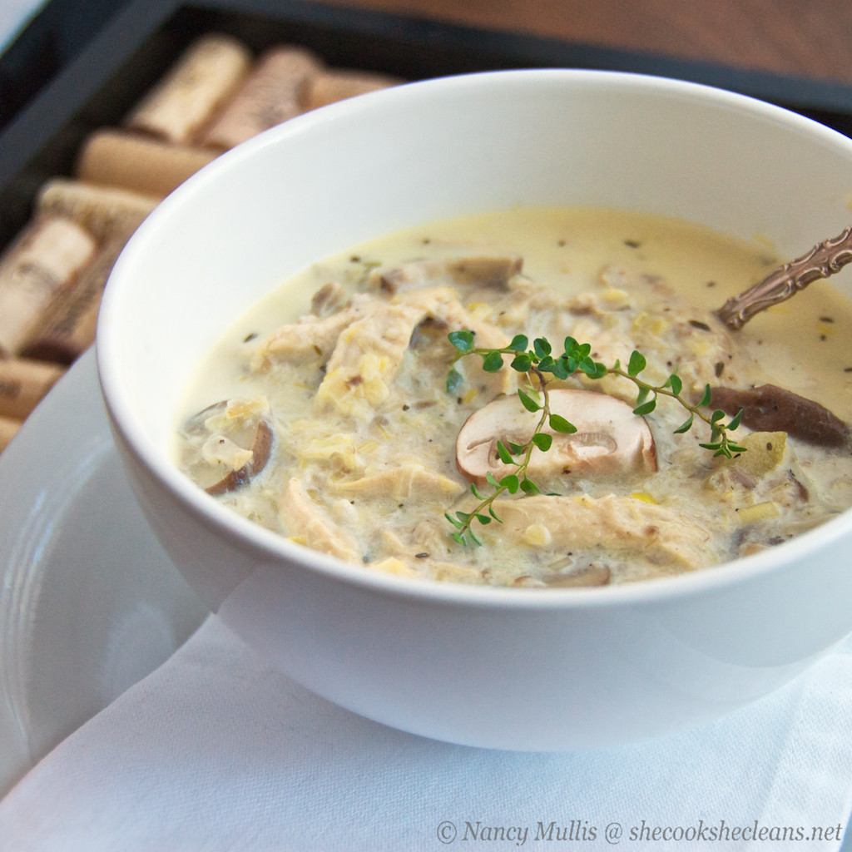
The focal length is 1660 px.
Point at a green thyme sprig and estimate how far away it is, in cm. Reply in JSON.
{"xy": [542, 404], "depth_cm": 31.4}
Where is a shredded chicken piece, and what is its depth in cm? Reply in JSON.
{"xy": [608, 526], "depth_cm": 28.5}
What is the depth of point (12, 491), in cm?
31.8
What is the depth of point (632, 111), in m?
0.355
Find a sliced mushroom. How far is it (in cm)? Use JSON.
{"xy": [567, 452], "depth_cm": 30.2}
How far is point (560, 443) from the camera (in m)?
0.304
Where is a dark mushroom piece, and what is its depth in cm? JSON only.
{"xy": [234, 446], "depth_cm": 31.0}
